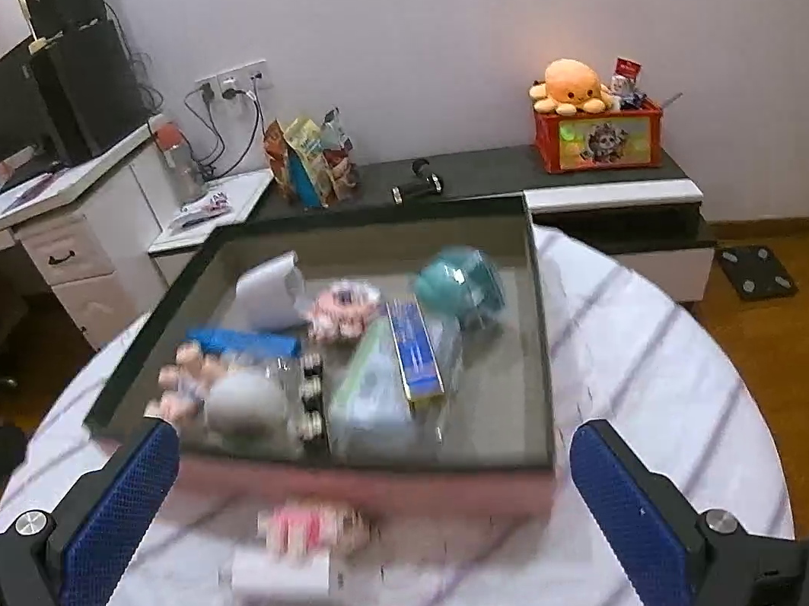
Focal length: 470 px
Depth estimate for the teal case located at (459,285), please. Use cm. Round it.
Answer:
29 cm.
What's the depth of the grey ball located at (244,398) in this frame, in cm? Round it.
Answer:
23 cm.
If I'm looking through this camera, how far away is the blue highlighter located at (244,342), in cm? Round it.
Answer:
33 cm.
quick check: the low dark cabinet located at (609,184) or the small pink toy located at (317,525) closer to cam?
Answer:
The small pink toy.
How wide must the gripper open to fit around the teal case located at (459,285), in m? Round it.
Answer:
0.06 m.
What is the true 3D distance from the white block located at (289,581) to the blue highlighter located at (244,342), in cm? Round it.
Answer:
19 cm.
